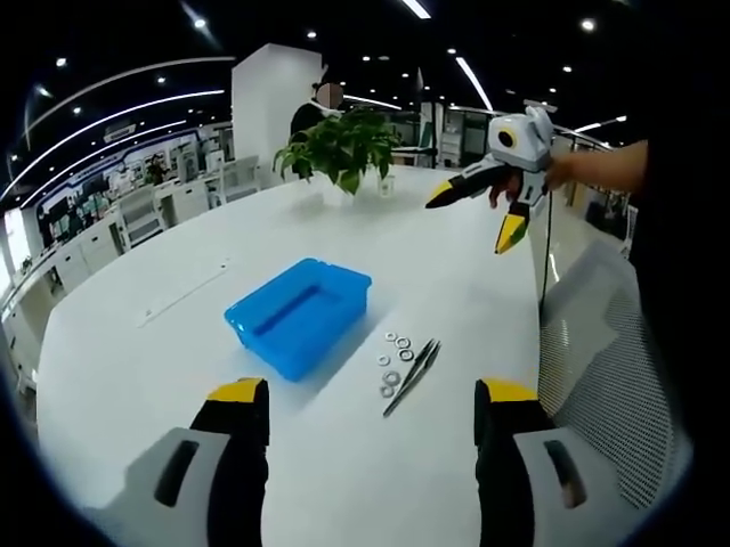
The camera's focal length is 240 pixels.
Estimate the depth separation of the spot at <306, 173> relative to the spot at <201, 340>. Roughly is fine. Use a full sentence.
From the camera, the spot at <306, 173> is more distant than the spot at <201, 340> by 433 mm.

How far is the spot at <303, 433> from where the picture was taken? Roughly is fine. Use a full sentence.
As far as I can tell, the spot at <303, 433> is 189 mm from the camera.

Which one is less deep in the scene, the spot at <264, 179> or the spot at <293, 234>? Use a full sentence.
Comparing how far the spot at <264, 179> and the spot at <293, 234> are from the camera, the nearer is the spot at <293, 234>.

How far off is the spot at <264, 179> from the spot at <293, 234>? Roughly is fine. Use a full sentence.
distance from the spot at <293, 234> to the spot at <264, 179> is roughly 2976 mm

